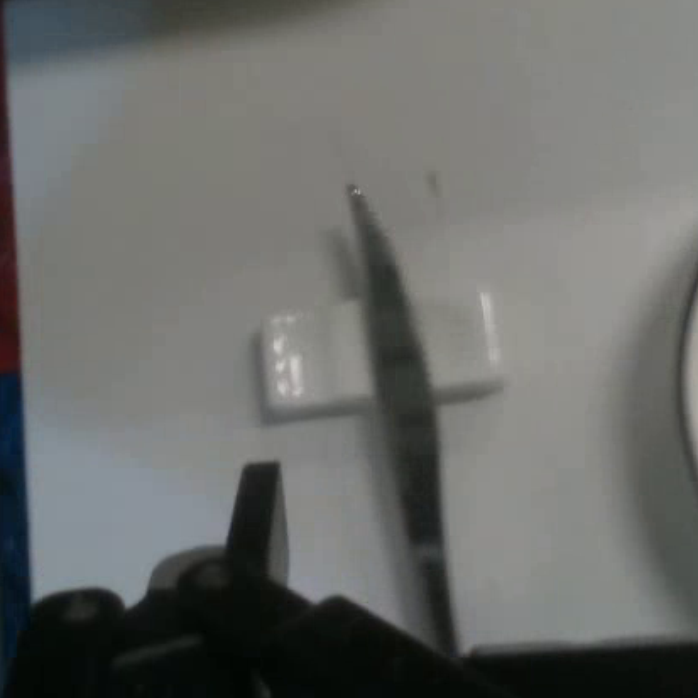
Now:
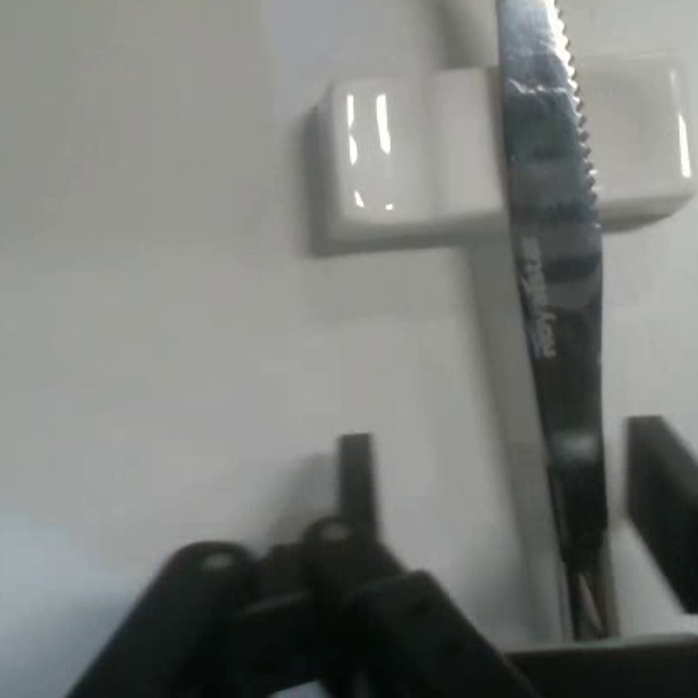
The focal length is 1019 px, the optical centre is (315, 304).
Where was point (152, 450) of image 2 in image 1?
[161, 558]
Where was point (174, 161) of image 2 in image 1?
[175, 367]
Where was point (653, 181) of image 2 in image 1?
[475, 371]
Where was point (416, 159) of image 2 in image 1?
[318, 363]
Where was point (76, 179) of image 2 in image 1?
[115, 382]
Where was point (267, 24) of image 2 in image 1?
[233, 275]
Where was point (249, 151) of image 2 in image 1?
[222, 358]
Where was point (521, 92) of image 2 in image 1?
[382, 317]
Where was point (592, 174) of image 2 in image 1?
[432, 368]
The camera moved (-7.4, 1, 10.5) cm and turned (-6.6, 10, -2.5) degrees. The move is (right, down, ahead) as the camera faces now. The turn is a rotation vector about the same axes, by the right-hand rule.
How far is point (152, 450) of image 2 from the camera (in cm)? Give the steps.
Same point in image 1: (161, 558)
Lens distortion: small
Without the rotation = (161, 558) rotated by (6.6, -10, 2.5) degrees = (-31, 433)
Shift in x = -31 - 152 = -183 px
Pixels from centre = -31 - 315 = -346 px
Depth = (focal length · move right - pixels from centre · move ahead) / shift = (1019 · (-7.4) - (-346) · 10.5) / (-183) = (-7540.6 - (-3633)) / (-183) = -3907.6 / (-183) = 21.4 cm
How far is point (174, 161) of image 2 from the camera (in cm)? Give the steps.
Same point in image 1: (175, 367)
Lens distortion: small
Without the rotation = (175, 367) rotated by (6.6, -10, 2.5) degrees = (-13, 239)
Shift in x = -13 - 174 = -187 px
Pixels from centre = -13 - 315 = -328 px
Depth = (focal length · move right - pixels from centre · move ahead) / shift = (1019 · (-7.4) - (-328) · 10.5) / (-187) = (-7540.6 - (-3444)) / (-187) = -4096.6 / (-187) = 21.9 cm
